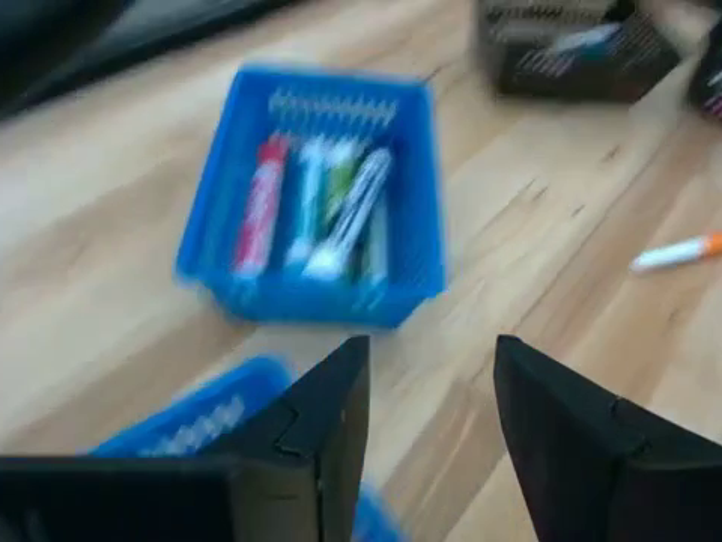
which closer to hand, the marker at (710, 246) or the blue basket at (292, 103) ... The blue basket.
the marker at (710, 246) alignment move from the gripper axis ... 19.7 cm to the right / 3.4 cm down.
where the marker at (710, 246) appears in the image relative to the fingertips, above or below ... Above.
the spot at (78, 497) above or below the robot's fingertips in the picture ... Below.
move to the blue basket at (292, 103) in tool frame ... 7.1 cm to the left / 5.3 cm up / 21.8 cm forward.
